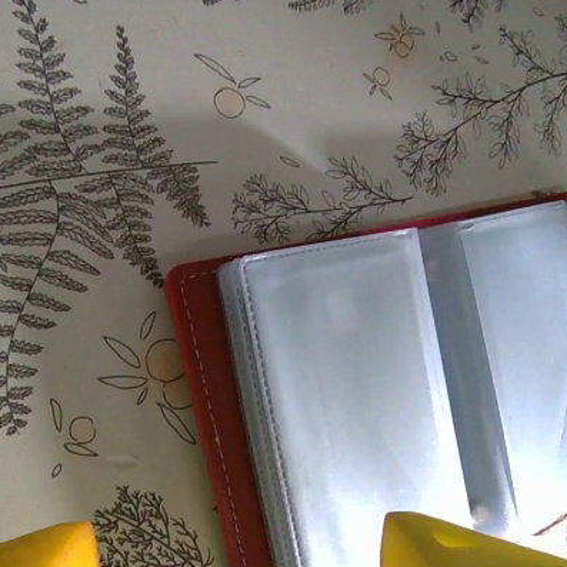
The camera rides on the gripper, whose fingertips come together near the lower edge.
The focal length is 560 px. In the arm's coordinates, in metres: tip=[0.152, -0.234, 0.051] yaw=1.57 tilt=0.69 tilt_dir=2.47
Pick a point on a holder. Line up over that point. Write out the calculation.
Holder: at (397, 426)
Where the gripper would land: (162, 502)
Offset right in the image ≈ 0.058 m
Offset up in the image ≈ 0.015 m
Image right, in the arm's axes = (cos(yaw), sin(yaw)) = (cos(1.57), sin(1.57)) = (0.001, 1.000)
Image up, in the arm's axes = (-sin(yaw), cos(yaw)) = (-1.000, 0.001)
Move = offset right × image right + offset up × image up = 0.058 × (0.001, 1.000) + 0.015 × (-1.000, 0.001) = (-0.015, 0.058) m
New position = tip + move = (0.152, -0.234) + (-0.015, 0.058) = (0.137, -0.176) m
Length of the move = √((-0.015)² + 0.058²) = 0.060 m
Lined up already (within 0.02 m)? 0.060 ≥ 0.02, so no
